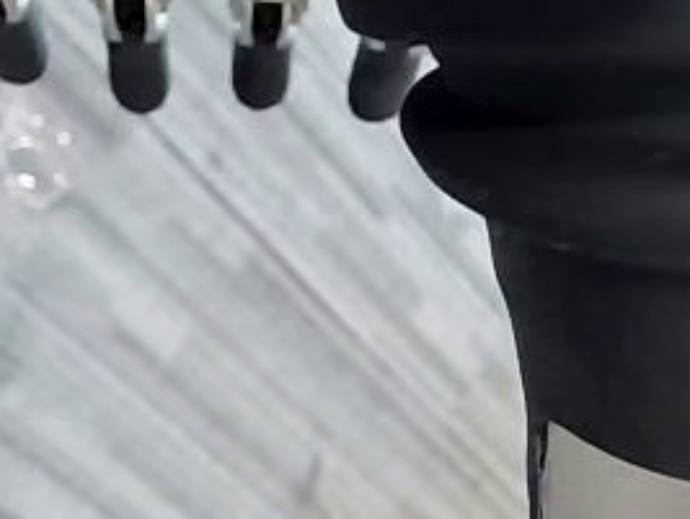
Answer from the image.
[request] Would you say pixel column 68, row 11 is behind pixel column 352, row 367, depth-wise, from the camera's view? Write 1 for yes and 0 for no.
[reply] 0
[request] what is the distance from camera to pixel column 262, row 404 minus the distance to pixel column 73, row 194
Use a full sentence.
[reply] The offset in depth of pixel column 262, row 404 relative to pixel column 73, row 194 is 115 mm.
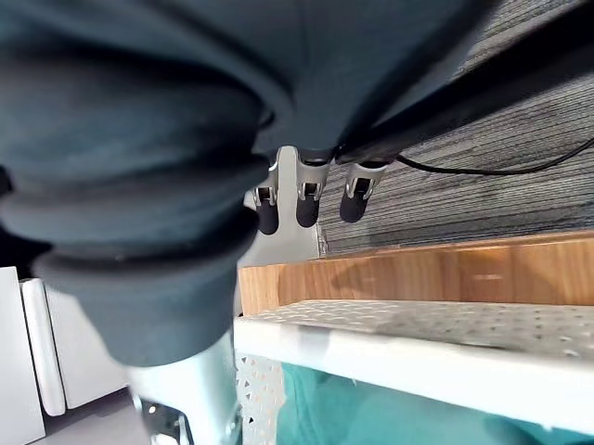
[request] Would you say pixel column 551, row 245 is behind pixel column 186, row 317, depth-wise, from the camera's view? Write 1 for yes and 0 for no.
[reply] 1
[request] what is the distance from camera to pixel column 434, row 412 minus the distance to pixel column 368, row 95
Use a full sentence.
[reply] The offset in depth of pixel column 434, row 412 relative to pixel column 368, row 95 is 54 mm.
